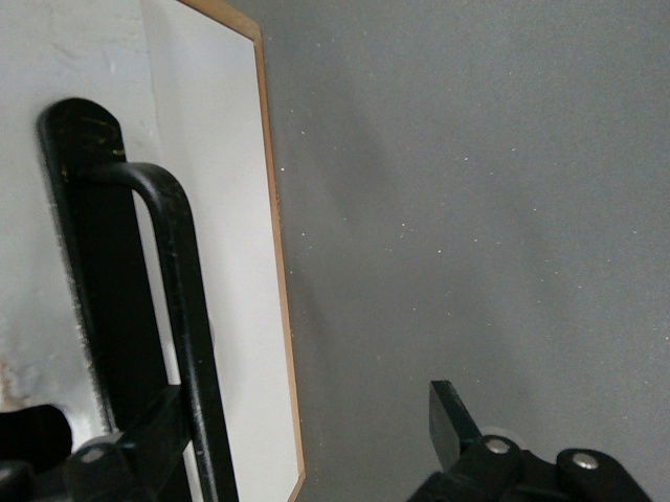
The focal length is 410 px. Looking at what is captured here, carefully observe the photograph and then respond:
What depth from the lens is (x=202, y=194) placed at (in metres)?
0.209

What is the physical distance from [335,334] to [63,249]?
0.656 ft

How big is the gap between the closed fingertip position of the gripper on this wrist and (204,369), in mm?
51

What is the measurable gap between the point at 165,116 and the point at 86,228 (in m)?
0.071

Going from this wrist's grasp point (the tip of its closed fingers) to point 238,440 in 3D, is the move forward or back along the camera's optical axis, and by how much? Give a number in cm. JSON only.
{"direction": "forward", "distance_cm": 7.5}

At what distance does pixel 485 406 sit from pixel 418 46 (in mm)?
239

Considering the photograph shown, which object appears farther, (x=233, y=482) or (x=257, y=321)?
(x=257, y=321)

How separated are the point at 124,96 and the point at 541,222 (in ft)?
0.743

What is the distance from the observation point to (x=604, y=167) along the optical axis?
0.225 meters

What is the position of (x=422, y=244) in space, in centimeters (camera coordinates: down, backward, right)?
(-0.7, -26.6, 5.5)

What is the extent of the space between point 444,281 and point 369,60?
0.148 meters

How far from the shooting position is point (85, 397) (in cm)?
14.2

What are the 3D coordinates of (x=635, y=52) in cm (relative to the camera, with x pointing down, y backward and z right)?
(-10.5, -20.9, 15.5)

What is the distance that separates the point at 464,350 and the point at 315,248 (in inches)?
4.90

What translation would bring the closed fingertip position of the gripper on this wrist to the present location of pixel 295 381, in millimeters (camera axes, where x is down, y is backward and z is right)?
(38, -160, -24)

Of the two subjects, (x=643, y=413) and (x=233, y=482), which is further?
(x=643, y=413)

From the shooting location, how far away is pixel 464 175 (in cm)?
24.9

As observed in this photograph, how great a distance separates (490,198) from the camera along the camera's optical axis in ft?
0.810

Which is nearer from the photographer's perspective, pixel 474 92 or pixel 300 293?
pixel 474 92

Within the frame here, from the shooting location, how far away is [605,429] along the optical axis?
258mm

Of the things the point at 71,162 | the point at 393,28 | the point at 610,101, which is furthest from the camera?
the point at 393,28

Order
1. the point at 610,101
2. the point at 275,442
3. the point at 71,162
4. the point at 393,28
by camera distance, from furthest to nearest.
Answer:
the point at 275,442, the point at 393,28, the point at 610,101, the point at 71,162

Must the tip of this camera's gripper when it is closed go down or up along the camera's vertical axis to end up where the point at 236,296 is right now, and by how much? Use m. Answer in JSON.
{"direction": "up", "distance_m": 0.038}

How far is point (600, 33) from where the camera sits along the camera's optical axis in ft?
0.694

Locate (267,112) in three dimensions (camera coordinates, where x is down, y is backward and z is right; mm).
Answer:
(-98, -276, -48)

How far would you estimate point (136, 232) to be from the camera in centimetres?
15.4

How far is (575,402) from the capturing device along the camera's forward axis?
260 mm
